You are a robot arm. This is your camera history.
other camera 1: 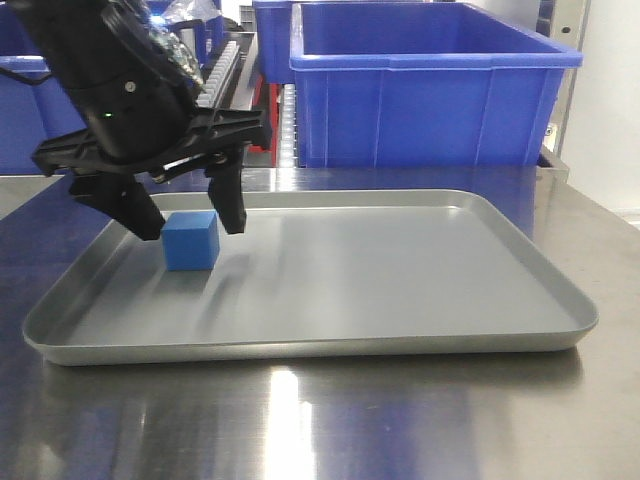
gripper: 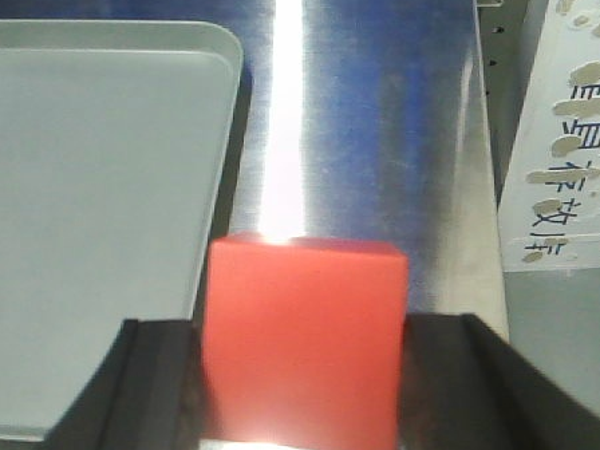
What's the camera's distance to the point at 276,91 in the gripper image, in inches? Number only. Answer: 15.1
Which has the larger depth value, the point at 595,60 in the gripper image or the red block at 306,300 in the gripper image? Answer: point at 595,60 in the gripper image
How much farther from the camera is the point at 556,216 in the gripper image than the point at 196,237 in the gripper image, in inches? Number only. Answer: 27.8
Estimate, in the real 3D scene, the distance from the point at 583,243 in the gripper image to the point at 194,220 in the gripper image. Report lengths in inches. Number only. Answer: 35.7
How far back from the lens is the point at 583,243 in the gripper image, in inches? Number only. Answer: 42.7
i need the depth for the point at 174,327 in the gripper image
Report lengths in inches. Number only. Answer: 4.1
